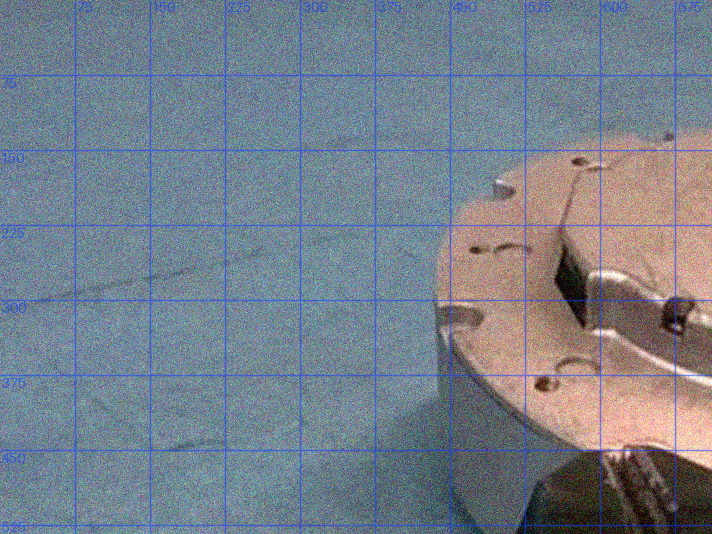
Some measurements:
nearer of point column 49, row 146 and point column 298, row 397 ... point column 298, row 397
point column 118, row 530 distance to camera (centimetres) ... 14.4
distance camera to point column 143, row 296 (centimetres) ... 20.3
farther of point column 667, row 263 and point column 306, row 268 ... point column 306, row 268
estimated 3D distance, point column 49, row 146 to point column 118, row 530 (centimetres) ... 14.9
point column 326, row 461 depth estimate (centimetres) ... 15.7
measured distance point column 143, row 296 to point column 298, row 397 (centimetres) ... 4.7
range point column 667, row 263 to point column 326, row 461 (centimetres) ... 6.2
